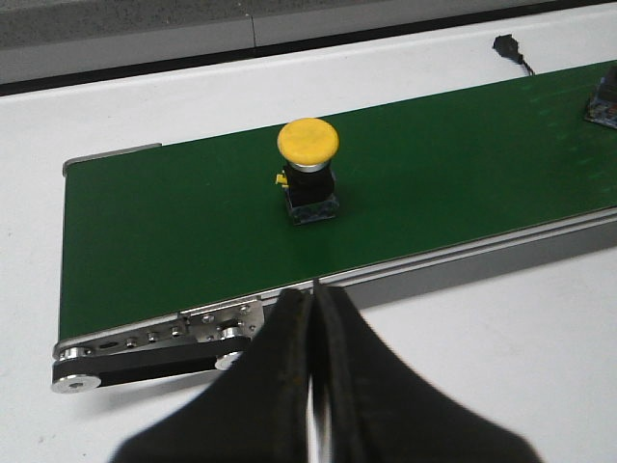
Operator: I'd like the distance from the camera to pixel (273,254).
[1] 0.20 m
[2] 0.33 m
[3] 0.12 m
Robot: 2
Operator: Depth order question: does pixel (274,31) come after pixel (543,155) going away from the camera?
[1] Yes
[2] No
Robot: 1
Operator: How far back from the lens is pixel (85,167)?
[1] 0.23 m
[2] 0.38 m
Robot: 2
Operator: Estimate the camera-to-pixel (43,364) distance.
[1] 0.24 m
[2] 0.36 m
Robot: 2
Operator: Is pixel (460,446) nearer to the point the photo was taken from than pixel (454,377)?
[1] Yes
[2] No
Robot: 1
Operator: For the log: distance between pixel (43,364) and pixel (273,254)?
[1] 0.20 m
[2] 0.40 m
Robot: 1
